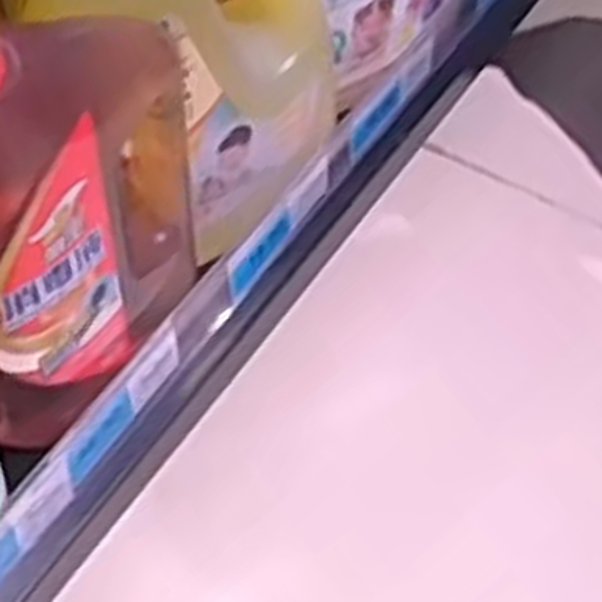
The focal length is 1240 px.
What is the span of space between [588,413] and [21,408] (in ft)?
1.153

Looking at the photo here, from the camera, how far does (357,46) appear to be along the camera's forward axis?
2.382 ft

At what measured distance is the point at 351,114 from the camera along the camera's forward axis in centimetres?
72.9

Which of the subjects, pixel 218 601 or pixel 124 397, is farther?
pixel 218 601

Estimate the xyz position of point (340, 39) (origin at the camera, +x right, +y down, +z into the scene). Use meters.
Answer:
(0.023, -0.151, 0.715)

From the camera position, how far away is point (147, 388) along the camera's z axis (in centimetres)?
62.6

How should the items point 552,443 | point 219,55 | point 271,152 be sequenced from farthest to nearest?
point 552,443, point 271,152, point 219,55

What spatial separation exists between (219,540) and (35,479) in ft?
0.608

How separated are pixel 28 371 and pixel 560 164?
17.42 inches

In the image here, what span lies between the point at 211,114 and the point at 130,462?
0.591ft

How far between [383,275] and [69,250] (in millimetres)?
343

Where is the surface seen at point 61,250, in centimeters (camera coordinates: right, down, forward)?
(-10.0, -2.1, 51.5)

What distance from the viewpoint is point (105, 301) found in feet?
1.857

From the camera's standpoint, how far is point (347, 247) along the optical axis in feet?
2.727

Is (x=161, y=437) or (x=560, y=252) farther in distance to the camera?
(x=560, y=252)

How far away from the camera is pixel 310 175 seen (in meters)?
0.696

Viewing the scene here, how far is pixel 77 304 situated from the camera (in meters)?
0.548

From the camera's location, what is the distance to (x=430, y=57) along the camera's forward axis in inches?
31.10

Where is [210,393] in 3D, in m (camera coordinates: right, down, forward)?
(-0.050, 0.051, 0.690)

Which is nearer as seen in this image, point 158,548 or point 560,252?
point 158,548

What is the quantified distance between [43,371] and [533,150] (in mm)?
432

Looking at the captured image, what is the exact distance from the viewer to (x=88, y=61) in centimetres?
51.6

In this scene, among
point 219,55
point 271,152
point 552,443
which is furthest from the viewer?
point 552,443
